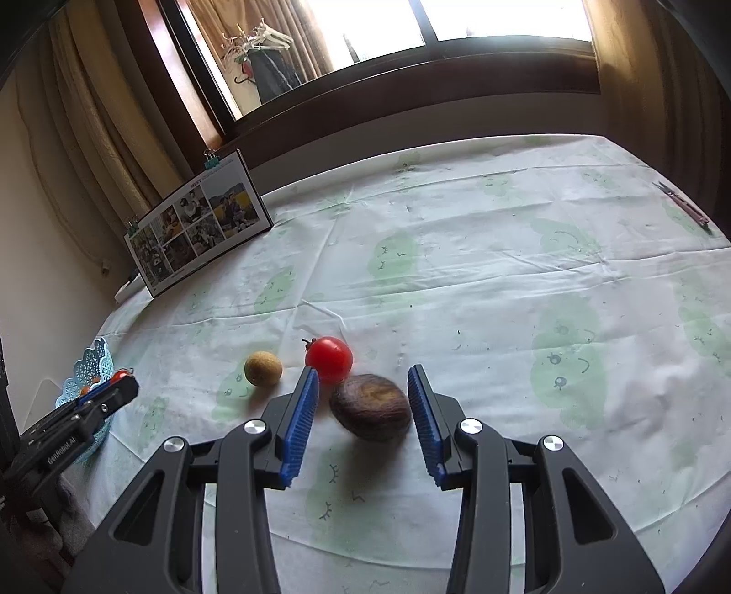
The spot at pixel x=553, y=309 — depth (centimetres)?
14.8 cm
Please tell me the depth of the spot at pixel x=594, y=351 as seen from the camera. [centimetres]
11.7 cm
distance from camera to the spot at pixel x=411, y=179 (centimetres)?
35.6 cm
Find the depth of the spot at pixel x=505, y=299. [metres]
0.169 m
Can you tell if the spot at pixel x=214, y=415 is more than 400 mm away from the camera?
nope
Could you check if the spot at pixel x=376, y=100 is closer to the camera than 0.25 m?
nope
